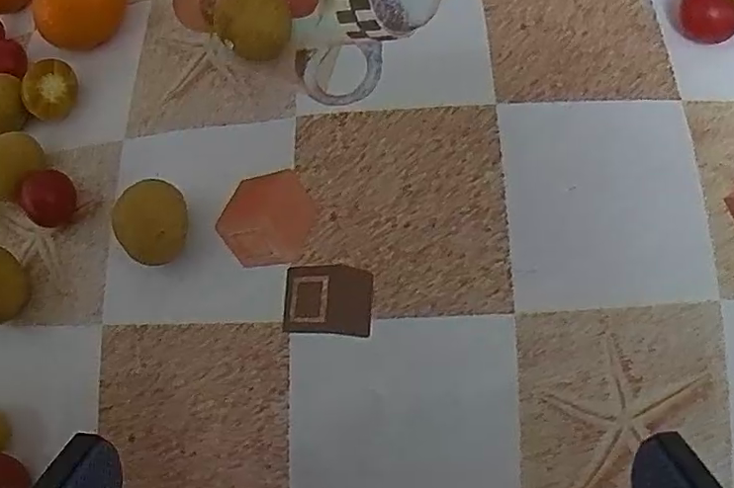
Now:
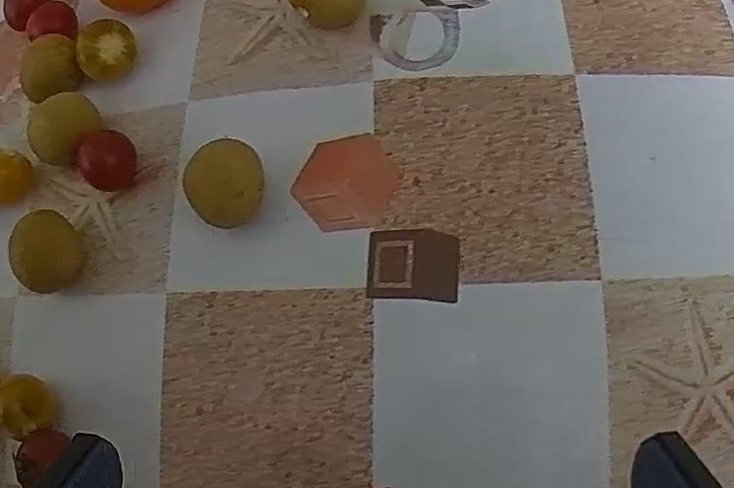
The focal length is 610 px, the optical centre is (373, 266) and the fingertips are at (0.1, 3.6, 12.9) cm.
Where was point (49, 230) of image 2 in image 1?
out of view
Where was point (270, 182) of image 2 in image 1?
[195, 219]
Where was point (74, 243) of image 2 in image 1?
[19, 278]
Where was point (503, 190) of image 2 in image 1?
[418, 224]
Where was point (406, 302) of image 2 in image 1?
[320, 337]
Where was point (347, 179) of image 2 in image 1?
[268, 215]
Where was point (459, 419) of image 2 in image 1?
[370, 450]
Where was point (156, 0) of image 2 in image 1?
[97, 39]
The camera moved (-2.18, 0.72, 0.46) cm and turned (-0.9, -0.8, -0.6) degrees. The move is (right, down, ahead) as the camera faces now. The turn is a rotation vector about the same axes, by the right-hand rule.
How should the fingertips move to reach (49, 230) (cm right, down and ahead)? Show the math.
Match in image 1: out of view, so can't triangulate
Depth ≈ 17.1 cm
Right of the camera ≈ -10.1 cm
Down from the camera ≈ -1.1 cm
Offset = (right, down, depth) - fingertips = (-10.1, -1.1, 17.1) - (0.1, 3.6, 12.9) = (-10.2, -4.7, 4.2) cm
If I closed now, would that point be between the fingertips? no
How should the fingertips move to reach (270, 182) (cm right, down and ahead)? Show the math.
Match in image 1: (195, 219)
Lens distortion: too large to triangulate
Depth ≈ 18.2 cm
Right of the camera = (x - centre x) · depth / focal length = (270 - 373) · 18.2 / 610 = -3.1 cm
Down from the camera = (y - centre y) · depth / focal length = (182 - 266) · 18.2 / 610 = -2.5 cm
Offset = (right, down, depth) - fingertips = (-3.1, -2.5, 18.2) - (0.1, 3.6, 12.9) = (-3.2, -6.1, 5.3) cm
If I closed now, would that point be between the fingertips? no
